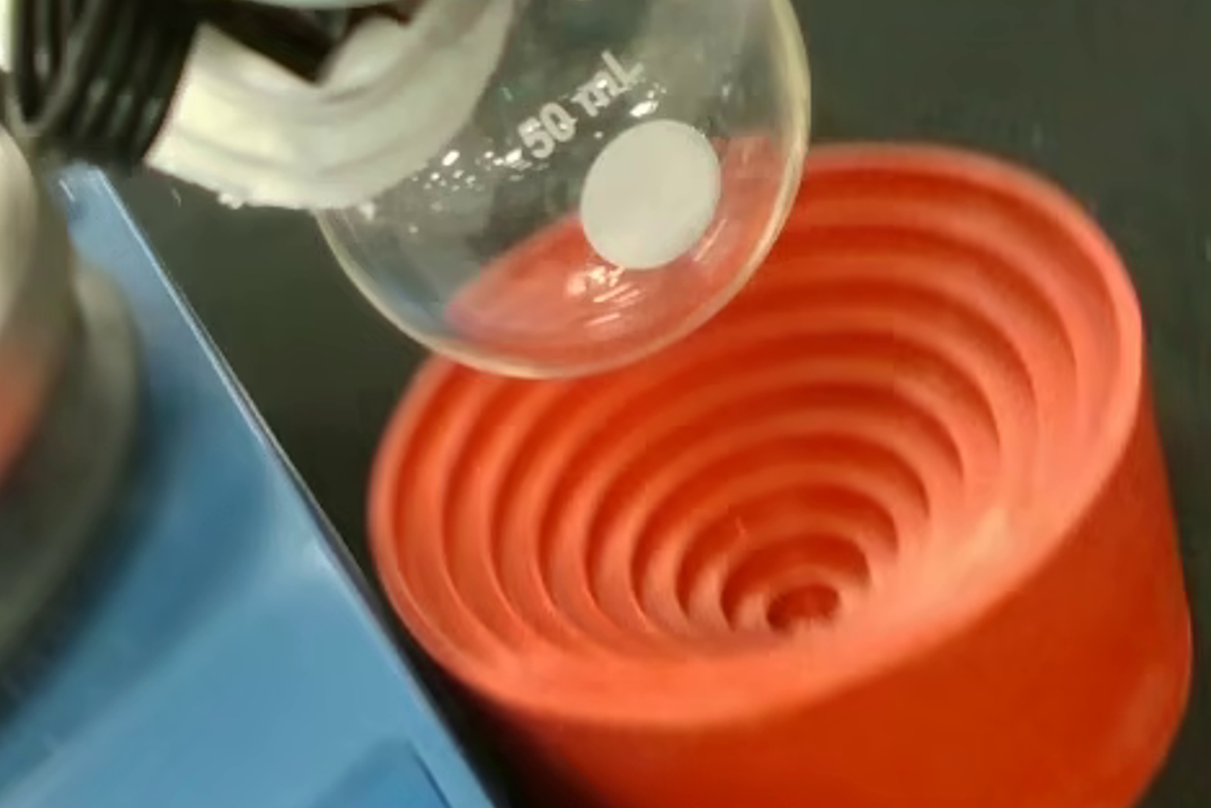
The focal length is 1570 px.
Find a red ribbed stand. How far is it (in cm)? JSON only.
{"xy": [806, 595], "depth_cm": 21.7}
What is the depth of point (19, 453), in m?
0.193
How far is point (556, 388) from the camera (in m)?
0.218
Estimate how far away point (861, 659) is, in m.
0.159
